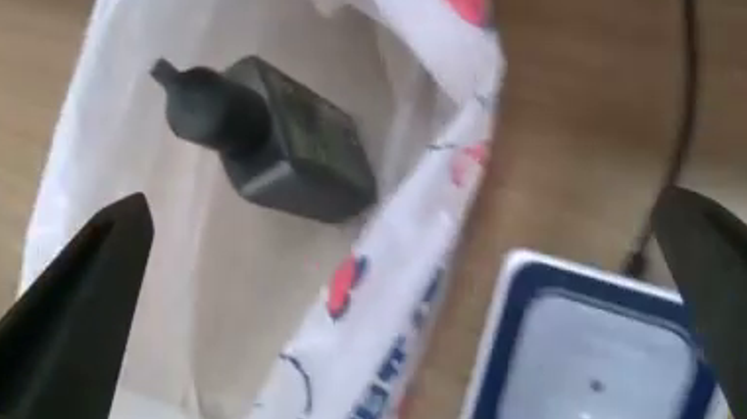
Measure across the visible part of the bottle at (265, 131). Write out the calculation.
Real size ≈ 5.8 cm
Edge pixels: (232, 182), (298, 83)
Apparent size = sqrt((298 - 232)^2 + (182 - 83)^2) = 119 px
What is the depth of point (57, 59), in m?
0.503
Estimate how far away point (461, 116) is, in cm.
24.6
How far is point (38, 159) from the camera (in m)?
0.496
